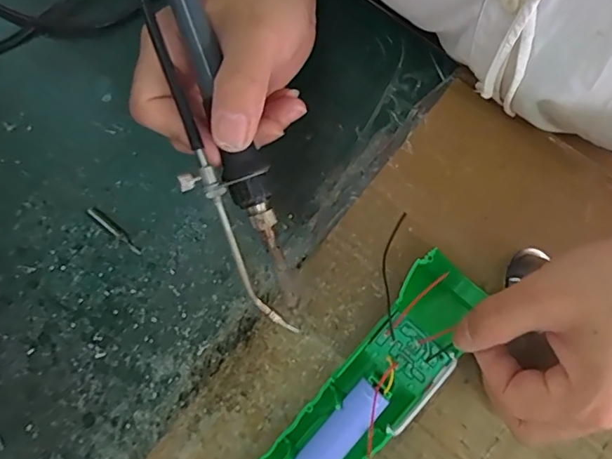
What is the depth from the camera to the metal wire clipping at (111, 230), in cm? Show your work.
Edges: (87, 208), (142, 252)
Actual size across the view ≈ 4.0 cm
Apparent size = √((142 - 87)² + (252 - 208)²) = 70 px
Focal length ≈ 510 px
Distance = focal length × actual size / apparent size = 510 × 4.0 / 70 = 29.1 cm
